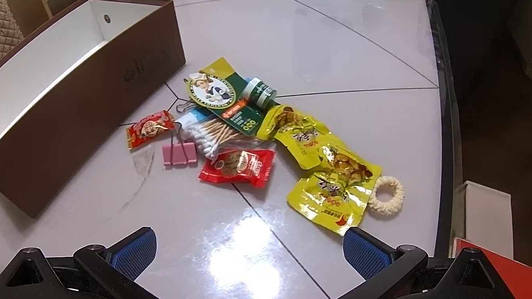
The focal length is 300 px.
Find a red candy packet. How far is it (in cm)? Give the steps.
Pixel: (238, 167)
Endpoints: (234, 182), (238, 149)
Apparent size = sqrt((238 - 234)^2 + (182 - 149)^2) = 33 px
True size: about 3.9 cm
Distance from the camera = focal length * true size / apparent size = 300 * 3.9 / 33 = 35.5 cm
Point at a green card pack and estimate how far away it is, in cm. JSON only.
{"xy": [226, 98], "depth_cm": 37.3}
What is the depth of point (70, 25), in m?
0.46
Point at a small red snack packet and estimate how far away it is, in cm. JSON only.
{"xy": [149, 128], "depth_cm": 36.9}
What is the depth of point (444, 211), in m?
0.30
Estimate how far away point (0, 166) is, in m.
0.24
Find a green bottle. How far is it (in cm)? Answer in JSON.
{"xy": [259, 91], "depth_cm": 36.5}
